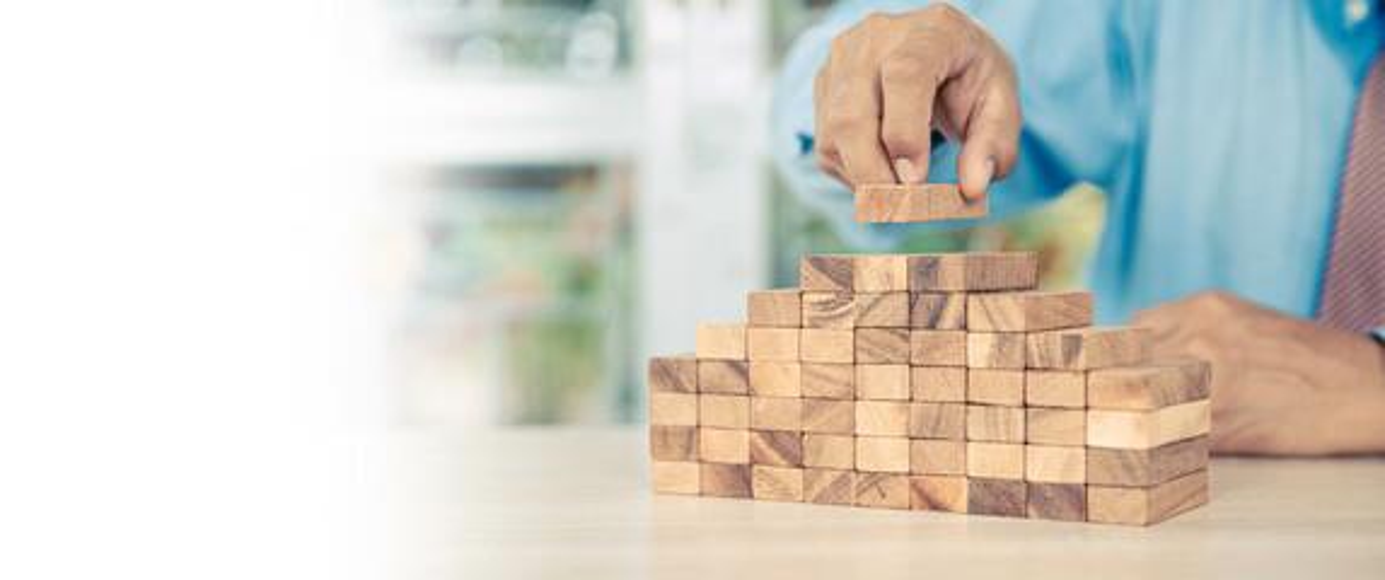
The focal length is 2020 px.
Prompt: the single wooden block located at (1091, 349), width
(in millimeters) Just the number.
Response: 23

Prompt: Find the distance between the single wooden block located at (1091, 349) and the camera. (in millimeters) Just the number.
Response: 770

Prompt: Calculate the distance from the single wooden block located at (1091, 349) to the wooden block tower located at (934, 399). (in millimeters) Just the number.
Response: 67

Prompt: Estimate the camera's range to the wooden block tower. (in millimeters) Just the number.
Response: 800

